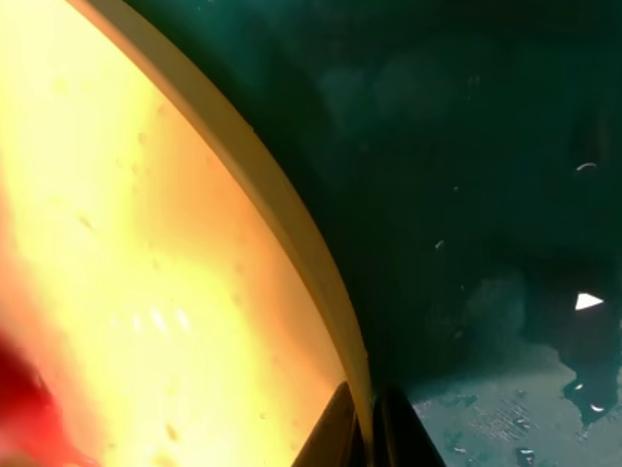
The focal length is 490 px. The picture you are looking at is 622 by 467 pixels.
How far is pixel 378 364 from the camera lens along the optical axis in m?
0.096

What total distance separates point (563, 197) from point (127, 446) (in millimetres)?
125

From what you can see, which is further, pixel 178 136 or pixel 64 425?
pixel 64 425

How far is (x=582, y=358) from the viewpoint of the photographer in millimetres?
78

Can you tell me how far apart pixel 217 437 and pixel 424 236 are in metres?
0.077

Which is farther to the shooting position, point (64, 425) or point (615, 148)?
point (64, 425)

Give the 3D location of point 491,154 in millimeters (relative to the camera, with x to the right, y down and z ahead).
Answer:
(27, -12, 69)

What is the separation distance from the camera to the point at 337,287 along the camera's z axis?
91mm

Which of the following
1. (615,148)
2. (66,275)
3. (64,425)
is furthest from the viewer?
(64,425)

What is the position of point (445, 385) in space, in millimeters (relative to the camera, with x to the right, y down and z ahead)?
(26, 30, 92)

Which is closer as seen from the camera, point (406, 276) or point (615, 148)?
point (615, 148)

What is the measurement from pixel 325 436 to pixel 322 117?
1.91 inches

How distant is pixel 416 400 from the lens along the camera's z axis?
0.317 ft

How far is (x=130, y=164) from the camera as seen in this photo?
0.319 ft

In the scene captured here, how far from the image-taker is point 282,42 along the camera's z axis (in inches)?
2.94

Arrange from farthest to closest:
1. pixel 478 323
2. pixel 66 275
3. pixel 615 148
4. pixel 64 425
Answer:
1. pixel 64 425
2. pixel 66 275
3. pixel 478 323
4. pixel 615 148

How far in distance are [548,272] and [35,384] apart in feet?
0.440

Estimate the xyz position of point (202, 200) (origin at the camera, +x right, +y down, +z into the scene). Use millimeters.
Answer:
(-20, -6, 94)

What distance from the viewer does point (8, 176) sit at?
4.41 inches

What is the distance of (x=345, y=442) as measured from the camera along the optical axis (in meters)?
0.069

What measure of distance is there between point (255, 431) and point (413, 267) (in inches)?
2.38

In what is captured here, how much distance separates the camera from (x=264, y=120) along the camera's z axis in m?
0.082

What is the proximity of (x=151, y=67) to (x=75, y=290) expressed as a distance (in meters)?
0.059
